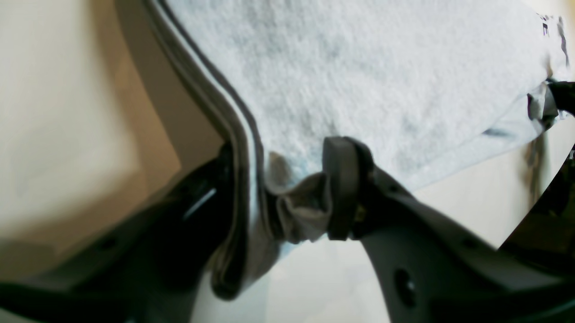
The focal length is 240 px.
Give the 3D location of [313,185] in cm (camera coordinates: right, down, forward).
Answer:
(0.8, 0.8, 9.3)

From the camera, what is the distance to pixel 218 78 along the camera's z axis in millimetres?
105

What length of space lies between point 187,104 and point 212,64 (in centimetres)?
2.0

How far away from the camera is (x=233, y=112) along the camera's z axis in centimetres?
10.5

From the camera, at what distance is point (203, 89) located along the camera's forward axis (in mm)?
104

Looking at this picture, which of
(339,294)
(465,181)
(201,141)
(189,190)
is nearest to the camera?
(189,190)

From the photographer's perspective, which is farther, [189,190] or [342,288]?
[342,288]

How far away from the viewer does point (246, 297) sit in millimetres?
123

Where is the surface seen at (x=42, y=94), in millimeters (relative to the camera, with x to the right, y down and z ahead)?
(-87, -24, 83)

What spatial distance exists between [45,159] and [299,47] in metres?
0.116

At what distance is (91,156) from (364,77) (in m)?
0.147

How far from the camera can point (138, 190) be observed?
99 mm

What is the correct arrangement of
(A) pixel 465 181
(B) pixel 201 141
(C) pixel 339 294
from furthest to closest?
(A) pixel 465 181, (C) pixel 339 294, (B) pixel 201 141

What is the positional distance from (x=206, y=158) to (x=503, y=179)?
32.6 cm

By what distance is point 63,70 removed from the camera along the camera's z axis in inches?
3.37

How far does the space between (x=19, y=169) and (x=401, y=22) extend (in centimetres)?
22.5

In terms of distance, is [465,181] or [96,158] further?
[465,181]

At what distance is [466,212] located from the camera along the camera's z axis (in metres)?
0.239

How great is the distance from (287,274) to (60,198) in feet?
0.345

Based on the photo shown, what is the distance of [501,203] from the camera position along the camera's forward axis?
276mm

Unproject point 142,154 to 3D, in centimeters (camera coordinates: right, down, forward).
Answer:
(-6.1, -0.4, 9.9)

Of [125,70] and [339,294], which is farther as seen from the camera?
[339,294]

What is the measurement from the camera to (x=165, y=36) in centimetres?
9.9
